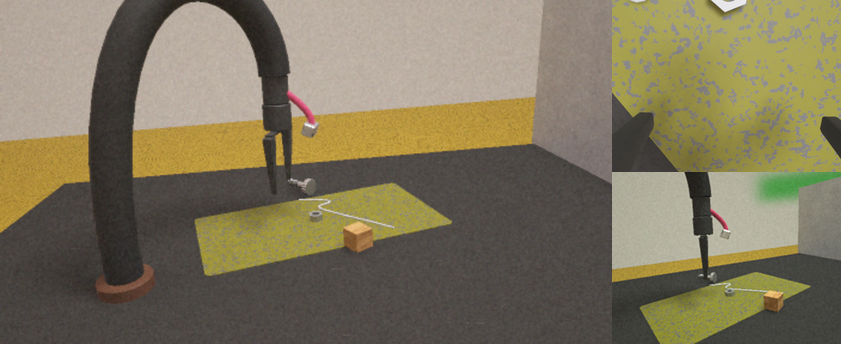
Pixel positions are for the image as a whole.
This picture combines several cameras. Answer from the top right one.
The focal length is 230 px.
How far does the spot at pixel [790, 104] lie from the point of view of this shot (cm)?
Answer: 19.7 centimeters
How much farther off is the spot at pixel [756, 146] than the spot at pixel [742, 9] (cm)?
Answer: 4.4 centimeters
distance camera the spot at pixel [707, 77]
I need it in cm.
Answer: 18.3 centimeters
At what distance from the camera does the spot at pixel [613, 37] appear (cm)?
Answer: 16.7 centimeters
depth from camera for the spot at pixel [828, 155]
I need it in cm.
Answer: 21.9 centimeters
